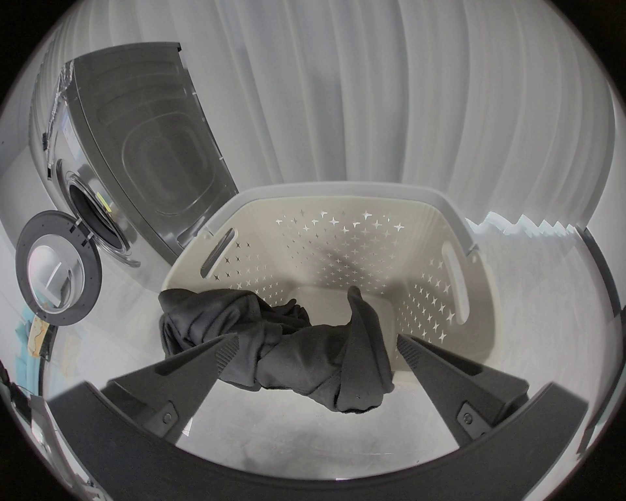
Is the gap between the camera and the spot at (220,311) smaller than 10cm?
No.
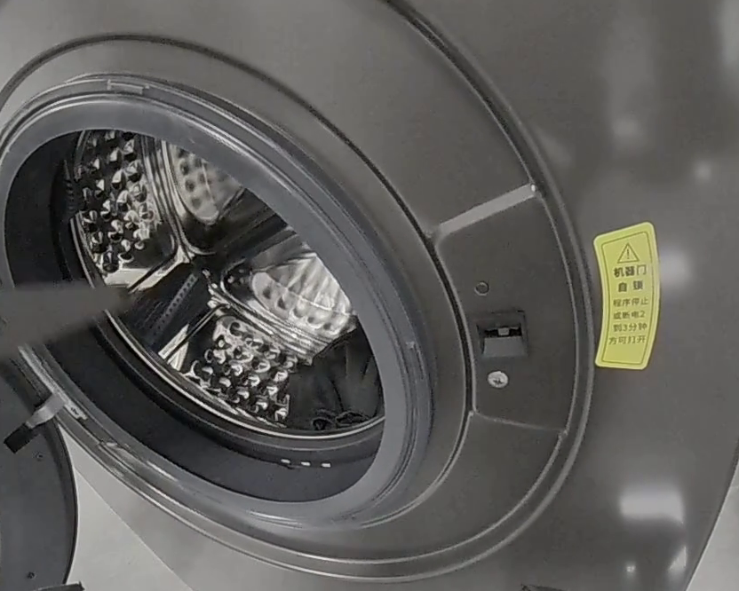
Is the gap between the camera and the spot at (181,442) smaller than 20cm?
No.
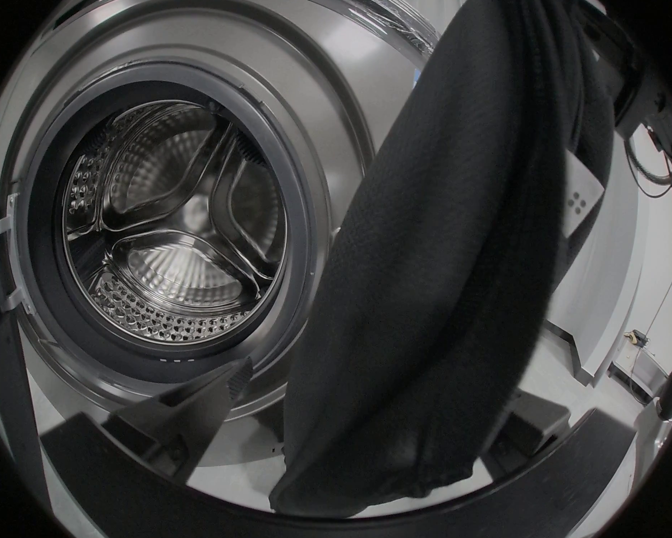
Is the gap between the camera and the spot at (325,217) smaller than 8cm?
No.
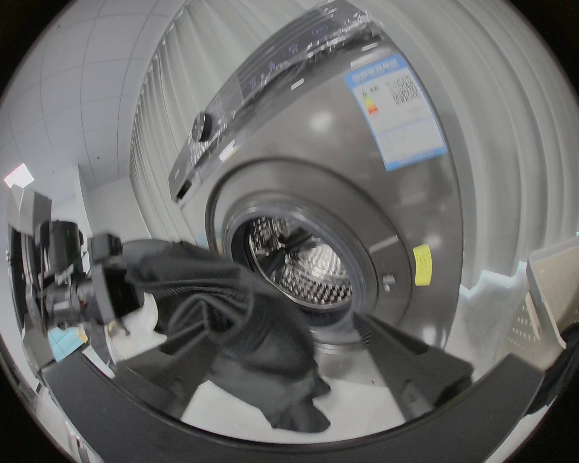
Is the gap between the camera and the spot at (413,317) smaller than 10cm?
No.
